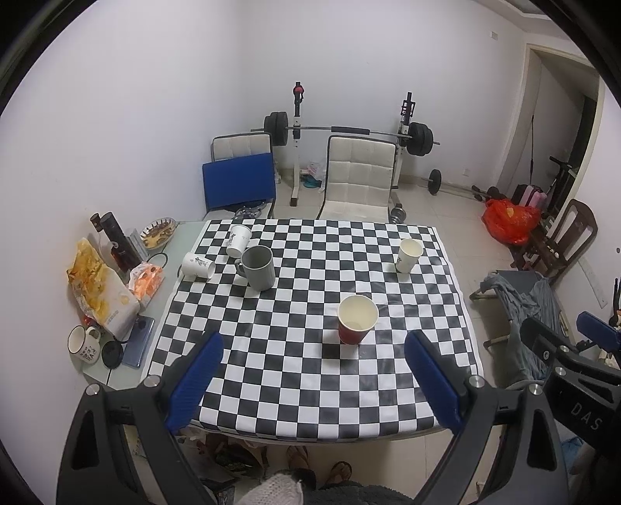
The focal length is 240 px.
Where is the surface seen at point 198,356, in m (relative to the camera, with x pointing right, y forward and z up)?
(-0.049, 0.090, -0.040)

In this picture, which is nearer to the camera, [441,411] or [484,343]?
[441,411]

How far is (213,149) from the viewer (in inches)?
53.90

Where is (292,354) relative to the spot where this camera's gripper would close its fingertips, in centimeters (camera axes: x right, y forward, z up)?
(-4.9, 41.5, -18.3)

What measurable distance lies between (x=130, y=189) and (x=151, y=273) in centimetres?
37.6

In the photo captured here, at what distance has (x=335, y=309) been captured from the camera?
2.072 ft

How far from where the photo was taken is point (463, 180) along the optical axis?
249.0 cm

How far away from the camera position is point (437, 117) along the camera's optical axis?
1.925 m

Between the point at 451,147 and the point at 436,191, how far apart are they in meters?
0.587

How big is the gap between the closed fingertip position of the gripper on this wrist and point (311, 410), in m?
0.432

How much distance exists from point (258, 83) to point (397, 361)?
2380 millimetres

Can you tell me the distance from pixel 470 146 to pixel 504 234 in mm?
1120

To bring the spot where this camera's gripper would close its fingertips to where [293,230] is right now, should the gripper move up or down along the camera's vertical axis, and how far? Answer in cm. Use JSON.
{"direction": "up", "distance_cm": 15.5}

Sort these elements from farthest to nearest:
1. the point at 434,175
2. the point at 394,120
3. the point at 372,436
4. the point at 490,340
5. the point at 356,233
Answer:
the point at 434,175
the point at 394,120
the point at 490,340
the point at 356,233
the point at 372,436

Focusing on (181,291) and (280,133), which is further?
(280,133)

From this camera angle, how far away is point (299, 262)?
743 mm

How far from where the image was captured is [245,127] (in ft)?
6.266

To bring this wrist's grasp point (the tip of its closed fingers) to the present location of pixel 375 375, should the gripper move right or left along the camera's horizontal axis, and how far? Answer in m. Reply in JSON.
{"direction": "right", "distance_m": 0.150}

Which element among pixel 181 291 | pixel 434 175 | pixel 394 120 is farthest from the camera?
pixel 434 175

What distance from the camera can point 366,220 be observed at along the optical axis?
1.396 m

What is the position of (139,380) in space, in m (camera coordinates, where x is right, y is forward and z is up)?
(-0.461, 0.457, -0.312)

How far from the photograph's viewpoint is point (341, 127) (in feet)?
6.216

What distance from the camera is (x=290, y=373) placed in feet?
1.682

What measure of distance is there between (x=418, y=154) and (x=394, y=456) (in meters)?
2.349

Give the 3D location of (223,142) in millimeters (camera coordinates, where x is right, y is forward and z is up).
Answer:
(-582, 1348, 799)

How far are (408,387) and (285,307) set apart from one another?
381 mm

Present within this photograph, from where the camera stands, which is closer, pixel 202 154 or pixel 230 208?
pixel 202 154
